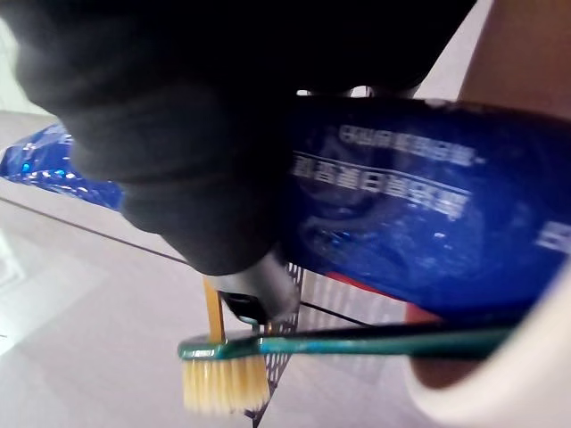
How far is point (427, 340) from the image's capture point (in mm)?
61

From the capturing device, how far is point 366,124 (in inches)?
2.61

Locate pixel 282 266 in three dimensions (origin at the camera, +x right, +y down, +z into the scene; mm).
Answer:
(1, 12, 79)

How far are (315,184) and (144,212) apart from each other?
4.1cm

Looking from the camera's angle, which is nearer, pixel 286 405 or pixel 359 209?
pixel 359 209

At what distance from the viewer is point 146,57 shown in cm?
3.9

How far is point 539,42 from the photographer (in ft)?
0.229

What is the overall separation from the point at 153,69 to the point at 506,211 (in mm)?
70

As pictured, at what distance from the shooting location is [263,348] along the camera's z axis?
0.238ft

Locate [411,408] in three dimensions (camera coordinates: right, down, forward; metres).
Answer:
(0.177, 0.246, 0.359)

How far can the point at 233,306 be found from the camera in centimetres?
8.0

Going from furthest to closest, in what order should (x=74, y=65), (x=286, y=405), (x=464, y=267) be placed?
(x=286, y=405) → (x=464, y=267) → (x=74, y=65)

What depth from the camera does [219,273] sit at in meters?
0.069

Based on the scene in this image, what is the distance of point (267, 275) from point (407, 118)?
2.08 inches

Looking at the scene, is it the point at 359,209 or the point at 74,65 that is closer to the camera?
the point at 74,65

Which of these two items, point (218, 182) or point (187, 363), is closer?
point (218, 182)

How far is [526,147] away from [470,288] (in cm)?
3.2

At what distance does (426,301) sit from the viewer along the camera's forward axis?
2.67 inches

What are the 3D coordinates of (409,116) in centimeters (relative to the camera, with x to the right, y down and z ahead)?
(3.1, -2.6, 6.4)

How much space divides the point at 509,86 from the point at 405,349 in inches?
3.07

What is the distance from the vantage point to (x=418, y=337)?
0.203 ft

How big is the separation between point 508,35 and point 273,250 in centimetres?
8.8

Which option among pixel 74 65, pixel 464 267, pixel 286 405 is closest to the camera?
pixel 74 65
